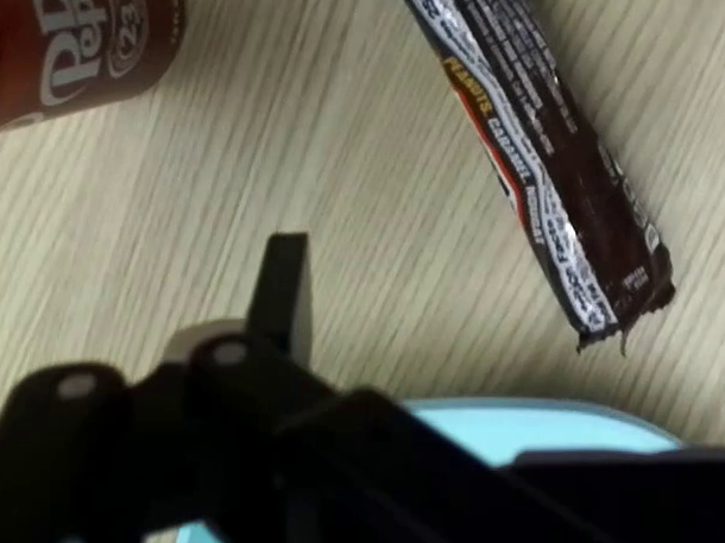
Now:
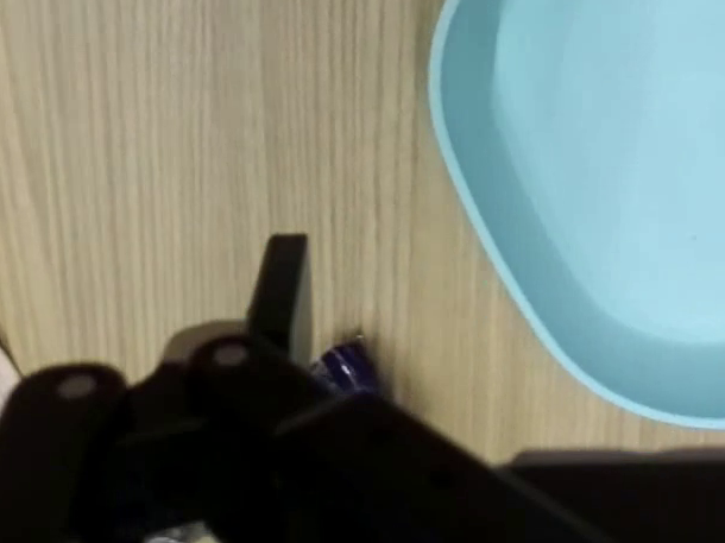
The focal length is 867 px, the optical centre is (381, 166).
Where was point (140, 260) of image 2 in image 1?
out of view
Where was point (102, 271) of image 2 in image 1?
out of view
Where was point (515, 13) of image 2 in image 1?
hidden
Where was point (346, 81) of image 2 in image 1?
hidden
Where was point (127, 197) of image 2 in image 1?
out of view
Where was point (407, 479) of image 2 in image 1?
on the gripper
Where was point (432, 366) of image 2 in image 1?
out of view
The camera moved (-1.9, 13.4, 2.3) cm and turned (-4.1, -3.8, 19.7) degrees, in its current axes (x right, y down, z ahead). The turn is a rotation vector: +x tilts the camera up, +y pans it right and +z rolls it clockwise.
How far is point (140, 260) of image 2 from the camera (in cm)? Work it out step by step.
Match in image 1: out of view, so can't triangulate
Depth ≈ 33.5 cm
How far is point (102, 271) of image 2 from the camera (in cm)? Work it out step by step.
Match in image 1: out of view, so can't triangulate
Depth ≈ 33.9 cm
